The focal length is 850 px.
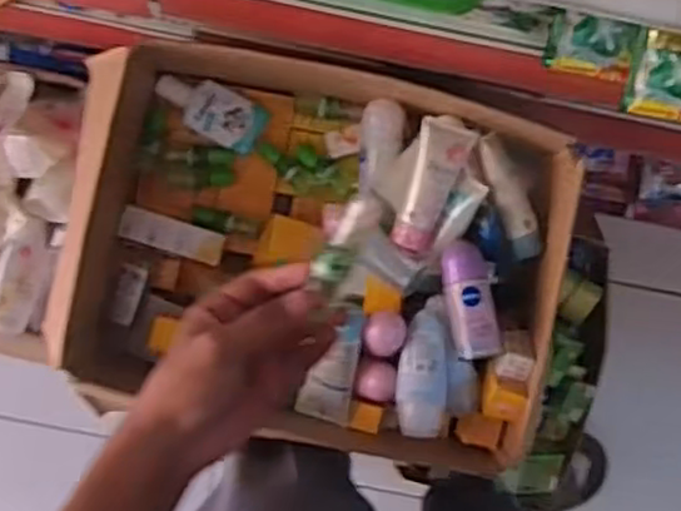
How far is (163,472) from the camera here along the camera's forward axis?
45.2 centimetres

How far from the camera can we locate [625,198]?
1213mm

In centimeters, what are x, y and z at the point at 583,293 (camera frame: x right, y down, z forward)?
(32.6, 5.1, 113.5)

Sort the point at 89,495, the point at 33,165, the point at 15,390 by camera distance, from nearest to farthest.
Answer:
the point at 89,495 < the point at 33,165 < the point at 15,390

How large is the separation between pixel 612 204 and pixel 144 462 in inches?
37.25

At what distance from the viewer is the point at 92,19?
3.126 feet

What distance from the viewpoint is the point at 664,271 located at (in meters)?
1.419

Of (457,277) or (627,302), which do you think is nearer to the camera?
(457,277)

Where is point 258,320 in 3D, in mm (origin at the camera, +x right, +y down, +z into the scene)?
(-45, 36, 469)

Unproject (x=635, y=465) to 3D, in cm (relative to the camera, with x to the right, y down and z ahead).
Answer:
(50.5, 35.9, 145.1)

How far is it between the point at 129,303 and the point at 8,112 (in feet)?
1.042

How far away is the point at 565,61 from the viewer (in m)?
0.653

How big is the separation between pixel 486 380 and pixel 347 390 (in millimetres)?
128

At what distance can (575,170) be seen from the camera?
743 millimetres

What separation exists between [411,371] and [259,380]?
11.29 inches

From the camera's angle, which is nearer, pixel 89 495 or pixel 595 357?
pixel 89 495

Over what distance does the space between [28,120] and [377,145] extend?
43.0cm

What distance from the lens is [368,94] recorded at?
30.90 inches

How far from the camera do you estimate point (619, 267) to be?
145.0 centimetres

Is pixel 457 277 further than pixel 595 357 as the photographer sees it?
No

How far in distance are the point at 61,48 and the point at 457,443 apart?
77.5cm

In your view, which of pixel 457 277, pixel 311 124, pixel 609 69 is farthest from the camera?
pixel 311 124

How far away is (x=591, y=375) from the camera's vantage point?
3.729 ft
